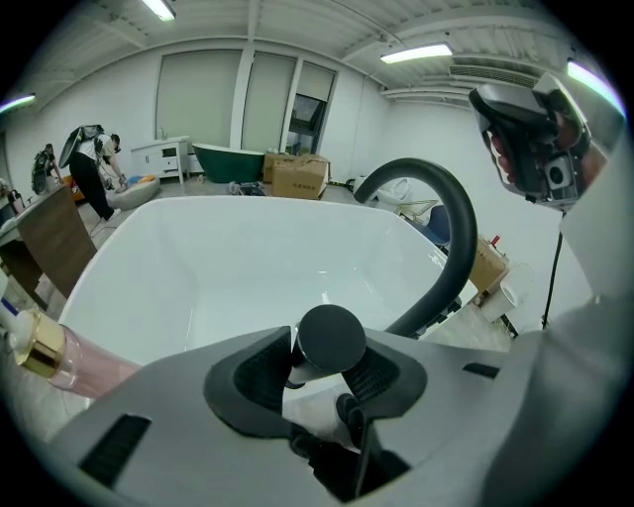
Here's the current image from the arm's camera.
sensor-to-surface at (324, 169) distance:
209 centimetres.
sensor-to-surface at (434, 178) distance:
11 centimetres.
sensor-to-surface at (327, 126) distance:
257 centimetres.
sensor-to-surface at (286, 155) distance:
238 centimetres.
